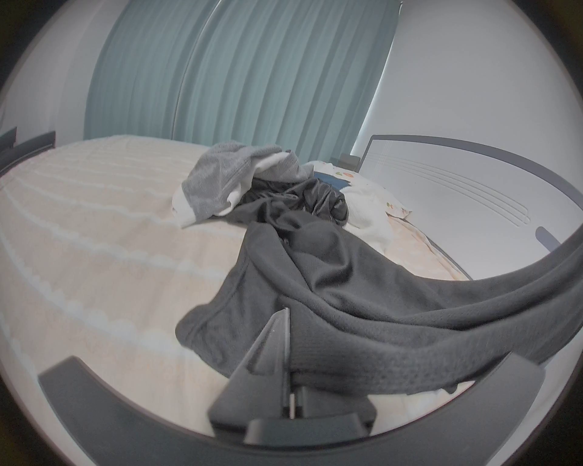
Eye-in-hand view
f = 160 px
Hey, which is nearer the camera, pixel 204,230 or pixel 327,161?
Answer: pixel 204,230
Hey, which is nearer the camera, pixel 214,367 or pixel 304,90?
Answer: pixel 214,367
Hey, which is nearer the camera, pixel 209,358 or pixel 421,134?
Answer: pixel 209,358
dist pixel 204,230 to pixel 327,161 (centimeters)? Digits only.
Answer: 154.9
What's the straight distance from pixel 304,90 over to pixel 209,358 (centimeters)? Digits only.
Answer: 165.9
